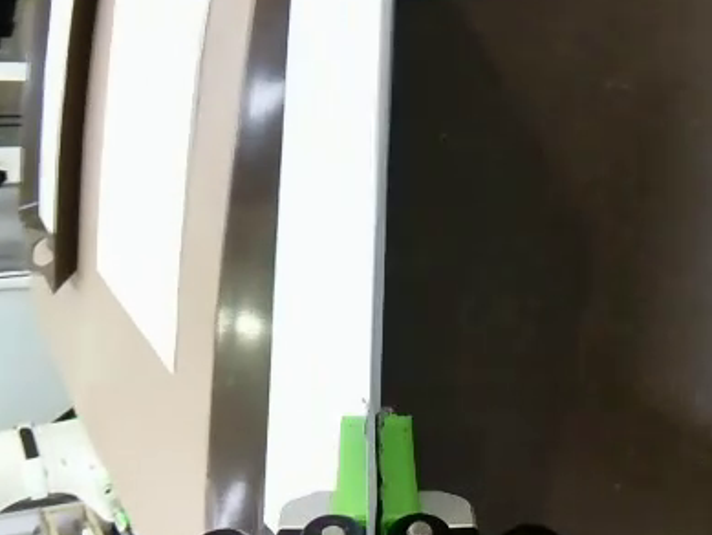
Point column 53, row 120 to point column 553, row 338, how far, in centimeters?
73.6 cm or so.
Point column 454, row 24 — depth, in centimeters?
Close to 19.9 cm.
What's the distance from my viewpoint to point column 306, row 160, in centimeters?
Close to 26.9 cm.
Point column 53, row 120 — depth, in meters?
Maybe 0.743 m.
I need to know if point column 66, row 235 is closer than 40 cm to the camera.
no
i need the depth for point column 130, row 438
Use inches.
That's 22.0 in.
